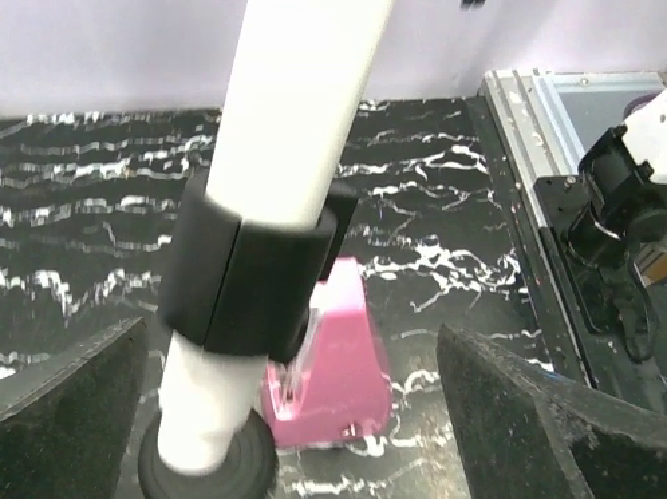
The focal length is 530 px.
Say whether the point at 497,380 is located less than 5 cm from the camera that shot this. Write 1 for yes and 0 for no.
0
